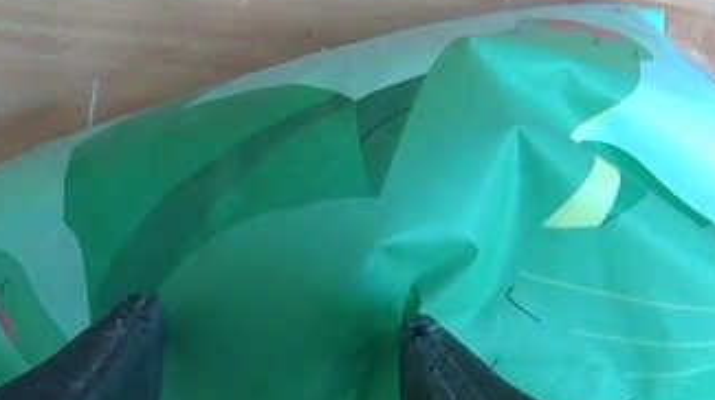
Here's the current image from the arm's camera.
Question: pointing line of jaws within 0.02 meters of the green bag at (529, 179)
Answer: no

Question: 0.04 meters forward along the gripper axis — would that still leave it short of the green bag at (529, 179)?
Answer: no

